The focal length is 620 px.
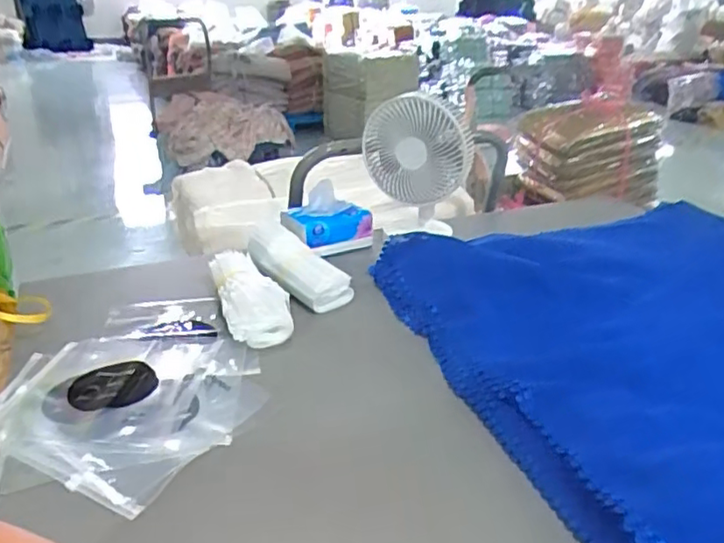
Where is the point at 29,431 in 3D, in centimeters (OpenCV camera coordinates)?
(-33.4, 16.1, 62.7)

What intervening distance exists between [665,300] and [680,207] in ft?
1.447

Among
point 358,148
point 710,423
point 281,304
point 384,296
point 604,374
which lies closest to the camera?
point 710,423

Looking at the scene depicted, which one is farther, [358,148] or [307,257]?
[358,148]

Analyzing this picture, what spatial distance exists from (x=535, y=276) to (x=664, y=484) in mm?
403

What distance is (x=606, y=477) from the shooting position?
0.543 m

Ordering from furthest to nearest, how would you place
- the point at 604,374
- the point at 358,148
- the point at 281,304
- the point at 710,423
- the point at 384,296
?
the point at 358,148, the point at 384,296, the point at 281,304, the point at 604,374, the point at 710,423

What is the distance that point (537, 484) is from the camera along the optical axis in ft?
1.920

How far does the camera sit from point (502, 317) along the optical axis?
79.5 cm

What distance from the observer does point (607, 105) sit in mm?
1732

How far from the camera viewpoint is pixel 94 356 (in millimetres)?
757

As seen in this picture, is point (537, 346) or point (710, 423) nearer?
point (710, 423)

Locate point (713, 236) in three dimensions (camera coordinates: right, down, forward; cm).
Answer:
(62.5, -6.3, 108.9)

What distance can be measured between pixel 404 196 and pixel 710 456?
0.665 m

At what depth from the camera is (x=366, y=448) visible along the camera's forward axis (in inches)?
25.46

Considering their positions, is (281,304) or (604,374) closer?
(604,374)

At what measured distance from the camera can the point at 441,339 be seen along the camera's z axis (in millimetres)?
796

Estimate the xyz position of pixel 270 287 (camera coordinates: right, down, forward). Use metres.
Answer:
(-0.118, 0.021, 0.796)

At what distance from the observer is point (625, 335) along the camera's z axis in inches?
30.35

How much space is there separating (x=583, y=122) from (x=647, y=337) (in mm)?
1102

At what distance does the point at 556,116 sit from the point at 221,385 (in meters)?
1.391

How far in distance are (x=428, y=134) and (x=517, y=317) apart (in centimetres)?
35.0

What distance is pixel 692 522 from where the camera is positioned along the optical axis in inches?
19.08
